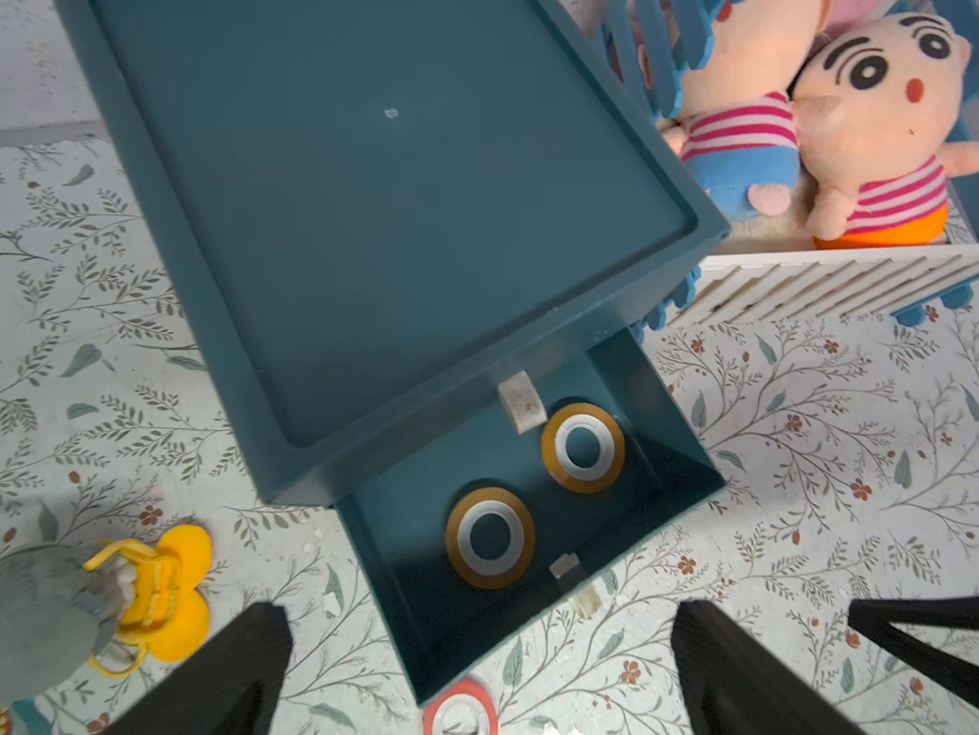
the open drawer at 398,550 left-right relation to gripper: left
the open drawer at 398,550 offset from the gripper tips along pointing direction (centimeters): 12.7
